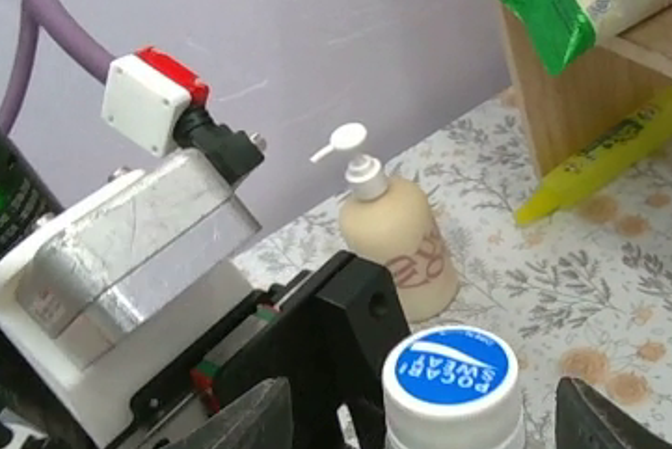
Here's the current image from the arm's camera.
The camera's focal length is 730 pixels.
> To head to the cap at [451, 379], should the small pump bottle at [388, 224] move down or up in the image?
Down.
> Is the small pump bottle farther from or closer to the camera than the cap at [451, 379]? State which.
Farther.
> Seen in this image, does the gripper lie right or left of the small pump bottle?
Right.
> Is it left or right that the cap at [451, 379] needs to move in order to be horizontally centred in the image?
Left.
